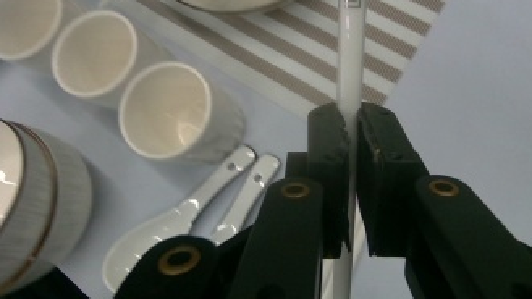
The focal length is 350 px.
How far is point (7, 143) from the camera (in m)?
0.233
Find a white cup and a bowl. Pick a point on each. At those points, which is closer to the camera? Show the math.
White cup: pixel (180, 118), depth ≈ 26.9 cm
Bowl: pixel (31, 175), depth ≈ 20.5 cm
Compare the depths: 20.5 < 26.9
Closer: bowl
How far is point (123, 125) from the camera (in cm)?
21.8
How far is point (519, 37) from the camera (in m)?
0.266
